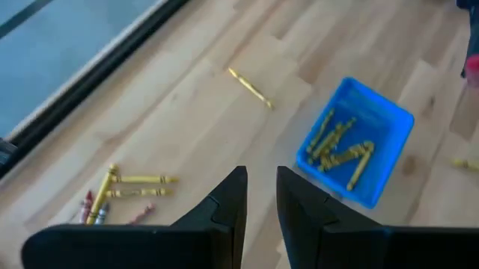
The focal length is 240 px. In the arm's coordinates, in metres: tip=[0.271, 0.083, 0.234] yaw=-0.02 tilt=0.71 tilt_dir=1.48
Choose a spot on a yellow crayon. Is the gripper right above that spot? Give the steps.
Yellow crayon: at (114, 168)
Spot straight below the gripper: (239, 212)
Offset right in the image: about -0.178 m
Offset up in the image: about 0.058 m
Image right, in the arm's axes = (cos(yaw), sin(yaw)) = (cos(-0.02), sin(-0.02)) = (1.000, -0.020)
Image up, in the arm's axes = (-sin(yaw), cos(yaw)) = (0.020, 1.000)
Move = offset right * image right + offset up * image up = -0.178 * (1.000, -0.020) + 0.058 * (0.020, 1.000) = (-0.177, 0.062) m
Goal = tip + move = (0.271, 0.083) + (-0.177, 0.062) = (0.094, 0.145) m
Length of the move = sqrt((-0.177)^2 + 0.062^2) = 0.188 m
Lined up (within 0.02 m)? 0.188 >= 0.02, so no
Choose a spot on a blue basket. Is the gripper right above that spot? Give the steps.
Blue basket: at (383, 125)
Spot straight below the gripper: (239, 212)
Offset right in the image: about 0.224 m
Offset up in the image: about 0.126 m
Image right, in the arm's axes = (cos(yaw), sin(yaw)) = (cos(-0.02), sin(-0.02)) = (1.000, -0.020)
Image up, in the arm's axes = (-sin(yaw), cos(yaw)) = (0.020, 1.000)
Move = offset right * image right + offset up * image up = 0.224 * (1.000, -0.020) + 0.126 * (0.020, 1.000) = (0.227, 0.122) m
Goal = tip + move = (0.271, 0.083) + (0.227, 0.122) = (0.498, 0.205) m
Length of the move = sqrt(0.227^2 + 0.122^2) = 0.258 m
Lined up (within 0.02 m)? 0.258 >= 0.02, so no
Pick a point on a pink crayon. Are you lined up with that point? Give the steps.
Pink crayon: at (87, 202)
Spot straight below the gripper: (239, 212)
Offset right in the image: about -0.207 m
Offset up in the image: about 0.011 m
Image right, in the arm's axes = (cos(yaw), sin(yaw)) = (cos(-0.02), sin(-0.02)) = (1.000, -0.020)
Image up, in the arm's axes = (-sin(yaw), cos(yaw)) = (0.020, 1.000)
Move = offset right * image right + offset up * image up = -0.207 * (1.000, -0.020) + 0.011 * (0.020, 1.000) = (-0.207, 0.015) m
Goal = tip + move = (0.271, 0.083) + (-0.207, 0.015) = (0.064, 0.098) m
Length of the move = sqrt((-0.207)^2 + 0.015^2) = 0.208 m
Lined up (within 0.02 m)? 0.208 >= 0.02, so no
